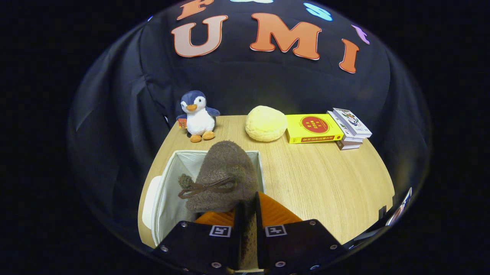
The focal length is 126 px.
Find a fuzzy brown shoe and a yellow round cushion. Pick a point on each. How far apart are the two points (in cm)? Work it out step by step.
Fuzzy brown shoe: pixel (225, 173), depth ≈ 12.9 cm
Yellow round cushion: pixel (265, 123), depth ≈ 42.6 cm
Gap in the image plane ≈ 14.2 cm
Depth gap = 42.6 − 12.9 = 29.7 cm
Straight-line distance = √(gap in the image plane² + depth gap²) = √(14.2² + 29.7²) = 32.9 cm
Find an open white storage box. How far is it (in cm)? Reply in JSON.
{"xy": [168, 187], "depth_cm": 19.4}
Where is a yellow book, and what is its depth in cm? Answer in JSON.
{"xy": [313, 128], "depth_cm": 48.9}
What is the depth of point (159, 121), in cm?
71.0
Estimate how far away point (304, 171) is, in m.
0.391
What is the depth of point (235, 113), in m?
0.725
